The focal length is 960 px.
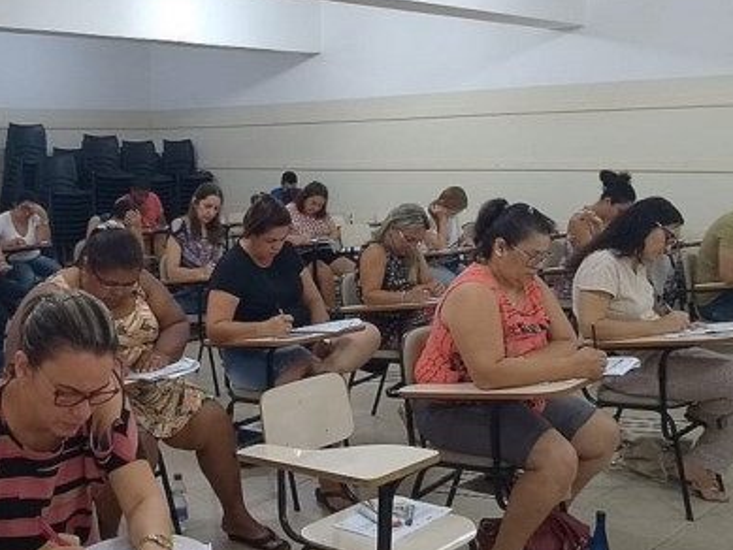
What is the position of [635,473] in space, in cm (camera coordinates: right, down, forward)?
(114, 85, 421)

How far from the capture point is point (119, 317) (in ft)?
10.9

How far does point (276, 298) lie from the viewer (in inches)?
160

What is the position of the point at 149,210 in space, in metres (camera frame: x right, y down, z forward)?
(-2.11, -0.63, 9.16)

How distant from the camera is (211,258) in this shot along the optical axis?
20.3 ft

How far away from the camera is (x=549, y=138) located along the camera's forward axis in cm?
860

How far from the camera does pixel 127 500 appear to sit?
1772 mm

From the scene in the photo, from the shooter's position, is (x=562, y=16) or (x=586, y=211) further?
(x=562, y=16)

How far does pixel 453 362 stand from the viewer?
3.13 metres

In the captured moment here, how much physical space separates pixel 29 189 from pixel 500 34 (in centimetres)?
542

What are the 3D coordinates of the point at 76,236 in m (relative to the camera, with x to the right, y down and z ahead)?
(-3.33, -0.44, 10.74)

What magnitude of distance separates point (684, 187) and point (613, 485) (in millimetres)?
4378

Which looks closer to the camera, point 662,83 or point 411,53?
point 662,83

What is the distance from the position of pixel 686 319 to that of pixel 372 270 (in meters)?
1.53

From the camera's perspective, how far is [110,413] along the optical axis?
1785 millimetres

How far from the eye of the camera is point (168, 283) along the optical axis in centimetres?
575

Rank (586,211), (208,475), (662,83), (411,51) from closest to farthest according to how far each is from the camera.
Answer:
(208,475) → (586,211) → (662,83) → (411,51)

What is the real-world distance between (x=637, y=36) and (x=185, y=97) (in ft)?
19.5

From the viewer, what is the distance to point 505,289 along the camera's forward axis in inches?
127

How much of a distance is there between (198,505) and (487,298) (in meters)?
1.54

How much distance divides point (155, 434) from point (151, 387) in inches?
6.2

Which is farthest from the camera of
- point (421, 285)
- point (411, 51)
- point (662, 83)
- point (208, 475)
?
point (411, 51)

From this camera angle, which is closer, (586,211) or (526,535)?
(526,535)
